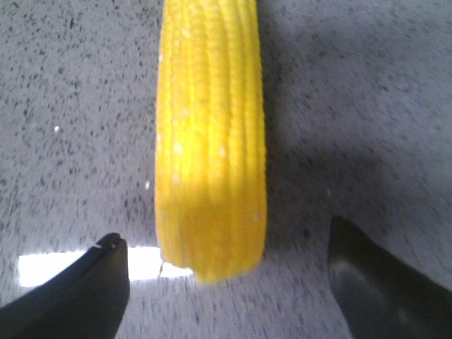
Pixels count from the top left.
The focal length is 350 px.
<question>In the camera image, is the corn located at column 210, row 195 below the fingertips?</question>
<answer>no</answer>
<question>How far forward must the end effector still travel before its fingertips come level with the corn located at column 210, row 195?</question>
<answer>1.2 inches</answer>
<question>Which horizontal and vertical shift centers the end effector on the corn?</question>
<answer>left by 0.3 inches; up by 0.3 inches</answer>
